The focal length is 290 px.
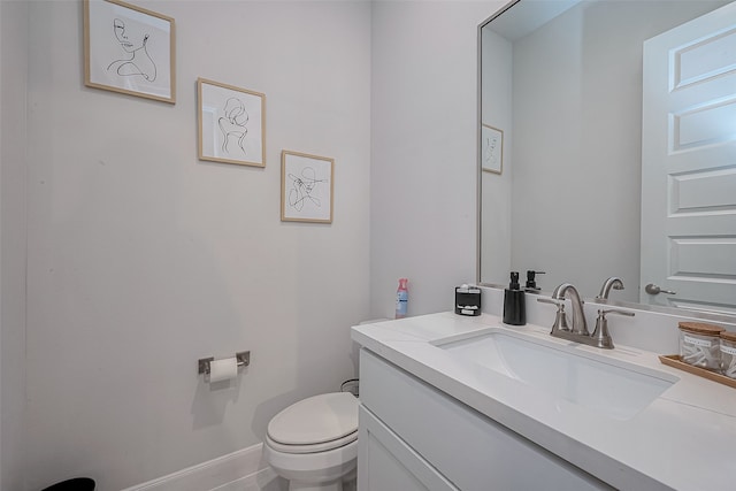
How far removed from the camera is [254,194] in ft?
4.47

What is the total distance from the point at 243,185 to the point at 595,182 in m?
1.33

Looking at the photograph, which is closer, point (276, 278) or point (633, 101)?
point (633, 101)

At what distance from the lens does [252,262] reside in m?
1.36

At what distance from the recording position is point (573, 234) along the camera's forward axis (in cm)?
89

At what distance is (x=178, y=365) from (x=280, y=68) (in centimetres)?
143

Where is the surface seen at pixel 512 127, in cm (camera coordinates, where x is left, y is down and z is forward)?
(-53, -43, 106)

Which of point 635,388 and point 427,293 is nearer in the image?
point 635,388

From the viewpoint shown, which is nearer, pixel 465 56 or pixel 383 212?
pixel 465 56

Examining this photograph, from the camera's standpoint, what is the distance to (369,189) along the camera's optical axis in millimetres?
1731

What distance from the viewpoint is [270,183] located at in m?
1.40

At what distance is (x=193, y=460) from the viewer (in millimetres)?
1237

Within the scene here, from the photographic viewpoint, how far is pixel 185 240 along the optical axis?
1224mm

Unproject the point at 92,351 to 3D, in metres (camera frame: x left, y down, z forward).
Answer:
(1.01, 0.39, 1.07)

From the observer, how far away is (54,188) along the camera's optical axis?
1.01 m

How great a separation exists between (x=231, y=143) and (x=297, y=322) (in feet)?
2.98

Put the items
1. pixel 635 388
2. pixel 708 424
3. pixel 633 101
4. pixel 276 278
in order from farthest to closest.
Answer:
pixel 276 278
pixel 633 101
pixel 635 388
pixel 708 424

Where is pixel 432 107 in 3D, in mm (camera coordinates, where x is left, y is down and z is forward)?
(-294, -625, 1312)

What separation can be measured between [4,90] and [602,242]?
176cm

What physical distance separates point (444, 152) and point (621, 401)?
1002mm

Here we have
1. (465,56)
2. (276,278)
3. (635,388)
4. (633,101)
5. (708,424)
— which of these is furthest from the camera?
(276,278)

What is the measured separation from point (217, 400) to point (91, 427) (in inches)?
16.3

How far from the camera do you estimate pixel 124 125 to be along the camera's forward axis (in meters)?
1.11
